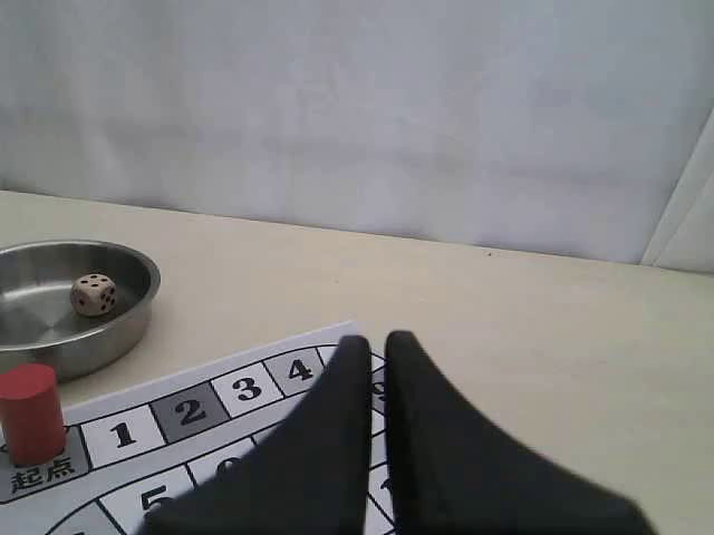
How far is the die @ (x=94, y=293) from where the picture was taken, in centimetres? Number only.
48.8
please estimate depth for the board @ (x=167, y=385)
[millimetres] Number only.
432
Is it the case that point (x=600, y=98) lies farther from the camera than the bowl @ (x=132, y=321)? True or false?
true
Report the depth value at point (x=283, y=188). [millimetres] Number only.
711
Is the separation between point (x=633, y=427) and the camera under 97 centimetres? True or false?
true
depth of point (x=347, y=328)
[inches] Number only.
20.6
